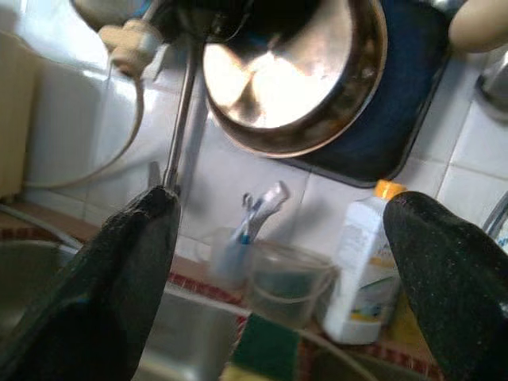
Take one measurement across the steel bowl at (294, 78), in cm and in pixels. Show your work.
Real size: about 24.1 cm
Opposite edges: (205, 78), (379, 78)
Size in pixels = 379 - 205 = 174 px
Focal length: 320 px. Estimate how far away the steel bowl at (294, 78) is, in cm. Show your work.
Depth = focal length * real size / size in pixels = 320 * 24.1 / 174 = 44.3 cm
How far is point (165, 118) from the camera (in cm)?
54.5
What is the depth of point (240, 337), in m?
0.36
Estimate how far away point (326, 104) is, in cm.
40.8
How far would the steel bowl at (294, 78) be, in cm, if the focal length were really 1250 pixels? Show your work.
Depth = focal length * real size / size in pixels = 1250 * 24.1 / 174 = 173.1 cm
